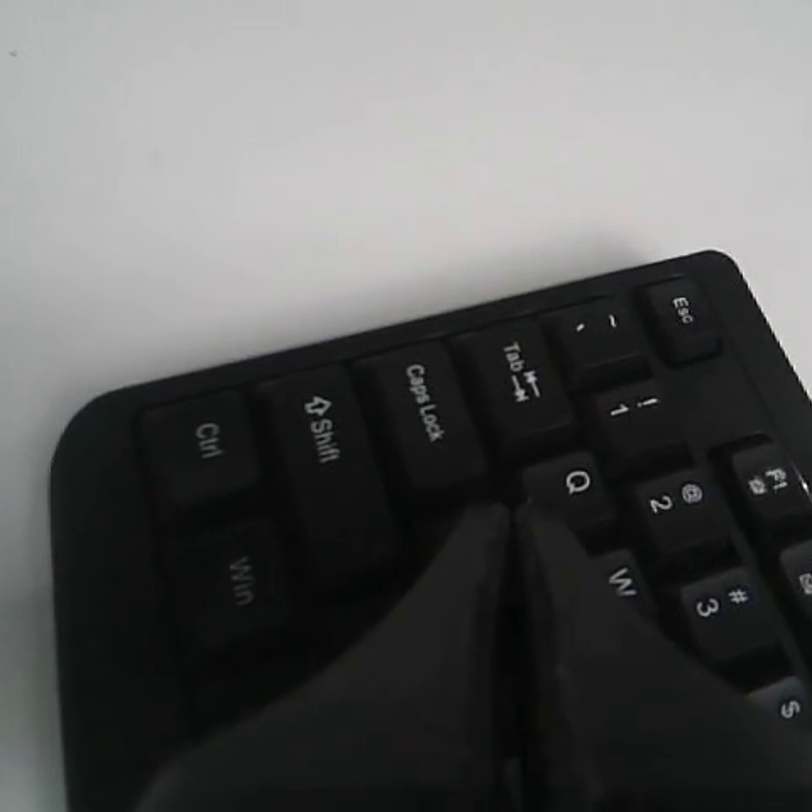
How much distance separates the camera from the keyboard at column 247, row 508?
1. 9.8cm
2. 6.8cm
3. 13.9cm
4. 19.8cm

3. 13.9cm

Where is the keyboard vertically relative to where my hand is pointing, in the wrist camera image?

0.4cm up

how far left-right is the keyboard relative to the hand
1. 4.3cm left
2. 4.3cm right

1. 4.3cm left

